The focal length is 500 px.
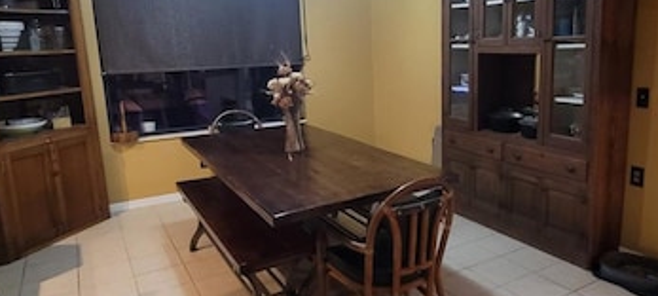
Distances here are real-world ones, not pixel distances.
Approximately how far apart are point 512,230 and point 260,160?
1.78 metres

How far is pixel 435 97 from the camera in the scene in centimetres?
431

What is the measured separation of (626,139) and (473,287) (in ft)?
4.14

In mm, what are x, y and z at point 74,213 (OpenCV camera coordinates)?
(-1833, 475, 4008)

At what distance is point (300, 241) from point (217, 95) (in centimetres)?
259

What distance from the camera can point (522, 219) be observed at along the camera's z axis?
10.5 ft

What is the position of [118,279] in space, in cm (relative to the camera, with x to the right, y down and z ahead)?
(-123, 79, 323)

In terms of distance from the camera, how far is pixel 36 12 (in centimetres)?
373

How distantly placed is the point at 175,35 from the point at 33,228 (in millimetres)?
1737

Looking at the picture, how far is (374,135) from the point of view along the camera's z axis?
5286 millimetres

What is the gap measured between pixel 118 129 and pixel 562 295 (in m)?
3.58

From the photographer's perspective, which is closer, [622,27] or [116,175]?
[622,27]

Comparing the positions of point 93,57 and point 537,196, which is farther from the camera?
point 93,57

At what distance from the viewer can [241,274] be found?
232 cm

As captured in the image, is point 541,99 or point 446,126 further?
point 446,126

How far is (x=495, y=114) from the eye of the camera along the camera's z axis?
3.39 m

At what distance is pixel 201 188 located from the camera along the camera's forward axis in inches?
135

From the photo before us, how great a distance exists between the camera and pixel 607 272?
263 cm

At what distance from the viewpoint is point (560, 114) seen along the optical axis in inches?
113

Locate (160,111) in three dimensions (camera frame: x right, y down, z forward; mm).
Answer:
(-1413, -326, 4532)

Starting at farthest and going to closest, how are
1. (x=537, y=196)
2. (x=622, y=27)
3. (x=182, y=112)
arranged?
1. (x=182, y=112)
2. (x=537, y=196)
3. (x=622, y=27)

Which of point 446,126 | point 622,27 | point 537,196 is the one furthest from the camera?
point 446,126

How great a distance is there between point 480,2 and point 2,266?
3.55 m
